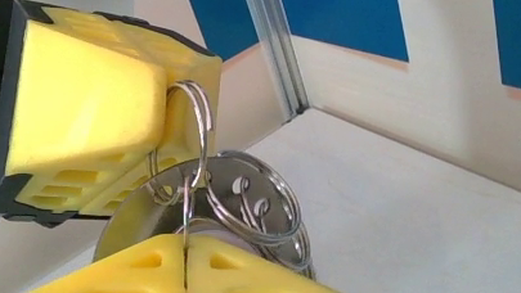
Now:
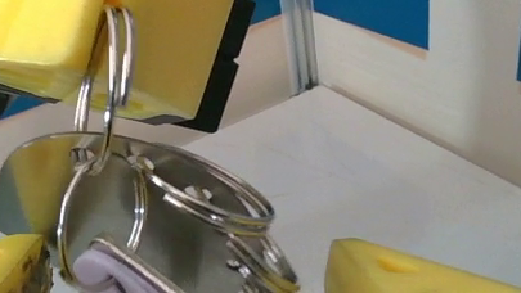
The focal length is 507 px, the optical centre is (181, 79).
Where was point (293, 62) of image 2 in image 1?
[280, 87]
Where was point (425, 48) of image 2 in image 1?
[405, 60]
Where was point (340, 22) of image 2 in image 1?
[318, 43]
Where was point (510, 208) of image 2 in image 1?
[519, 221]
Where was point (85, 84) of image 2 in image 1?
moved
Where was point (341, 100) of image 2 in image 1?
[333, 122]
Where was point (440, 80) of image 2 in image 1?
[426, 91]
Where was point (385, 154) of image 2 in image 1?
[383, 176]
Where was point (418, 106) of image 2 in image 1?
[410, 119]
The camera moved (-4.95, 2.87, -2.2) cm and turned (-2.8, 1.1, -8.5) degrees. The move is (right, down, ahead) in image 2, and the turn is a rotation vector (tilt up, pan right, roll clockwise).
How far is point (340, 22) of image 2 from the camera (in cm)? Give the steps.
Match in image 1: (318, 43)
Lens distortion: small
With the camera's turn undone = (318, 43) rotated by (2.8, -1.1, 8.5) degrees = (314, 38)
Shift in x = 314 − 340 = -26 px
Pixels from centre = 314 − 181 = 133 px
Depth = (focal length × move right − pixels from centre × move ahead) / shift = (507 × (-4.95) − 133 × (-2.2)) / (-26) = (-2509.65 − (-292.6)) / (-26) = -2217.05 / (-26) = 85.3 cm
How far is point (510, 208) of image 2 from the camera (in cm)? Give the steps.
Match in image 1: (519, 221)
Lens distortion: small
With the camera's turn undone = (519, 221) rotated by (2.8, -1.1, 8.5) degrees = (478, 239)
Shift in x = 478 − 510 = -32 px
Pixels from centre = 478 − 181 = 297 px
Depth = (focal length × move right − pixels from centre × move ahead) / shift = (507 × (-4.95) − 297 × (-2.2)) / (-32) = (-2509.65 − (-653.4)) / (-32) = -1856.25 / (-32) = 58.0 cm
